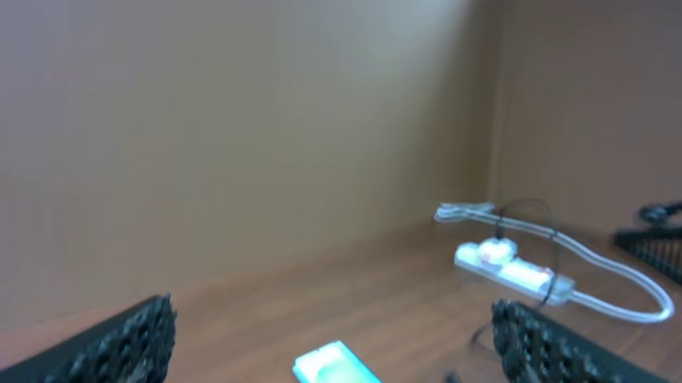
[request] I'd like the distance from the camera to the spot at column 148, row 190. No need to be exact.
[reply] 57 cm.
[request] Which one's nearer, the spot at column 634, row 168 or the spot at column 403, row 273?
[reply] The spot at column 403, row 273.
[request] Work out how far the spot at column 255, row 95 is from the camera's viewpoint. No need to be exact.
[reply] 63 cm.
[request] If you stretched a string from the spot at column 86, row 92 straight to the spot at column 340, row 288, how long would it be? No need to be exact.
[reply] 49 cm.
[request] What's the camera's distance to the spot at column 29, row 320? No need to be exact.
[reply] 51 cm.
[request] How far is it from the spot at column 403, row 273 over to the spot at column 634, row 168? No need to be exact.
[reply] 59 cm.
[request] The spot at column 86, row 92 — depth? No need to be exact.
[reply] 49 cm.
